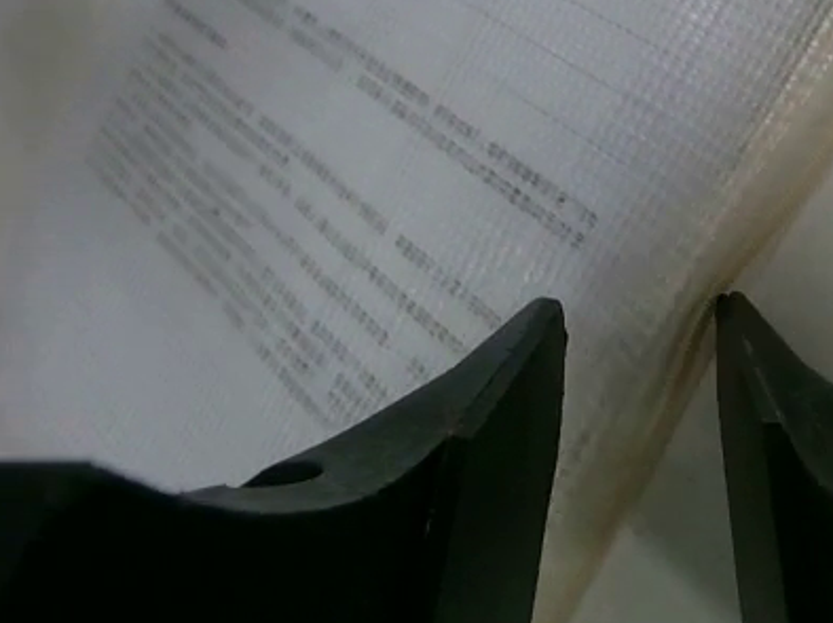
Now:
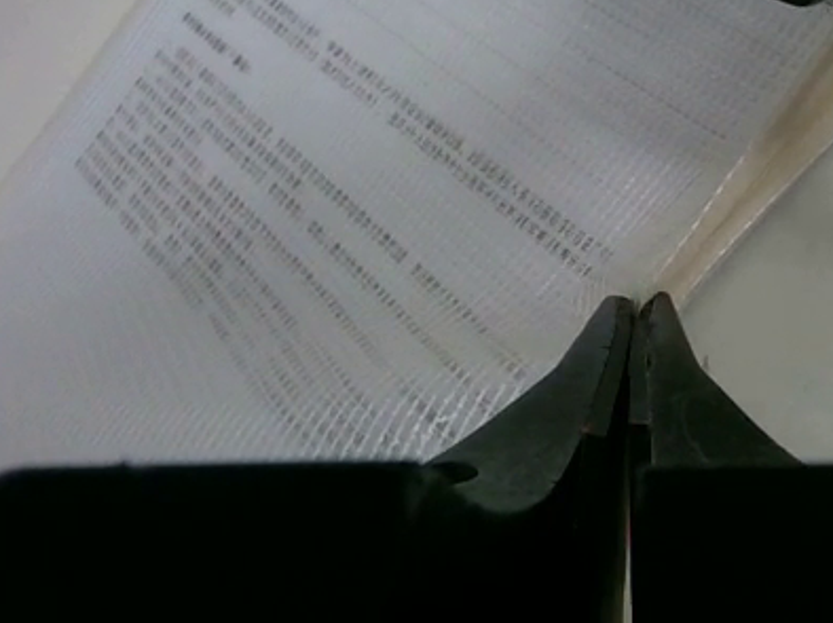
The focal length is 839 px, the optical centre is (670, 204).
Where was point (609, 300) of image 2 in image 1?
on the gripper
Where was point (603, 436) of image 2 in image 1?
on the gripper
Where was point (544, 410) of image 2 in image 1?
on the gripper
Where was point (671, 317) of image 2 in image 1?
on the gripper
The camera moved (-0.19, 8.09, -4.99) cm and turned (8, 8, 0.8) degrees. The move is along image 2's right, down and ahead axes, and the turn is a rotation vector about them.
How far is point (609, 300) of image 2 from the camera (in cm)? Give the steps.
Same point in image 1: it moves with the camera, so can't triangulate
Depth ≈ 14.0 cm
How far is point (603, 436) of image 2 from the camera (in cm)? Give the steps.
Same point in image 1: it moves with the camera, so can't triangulate
Depth ≈ 8.5 cm
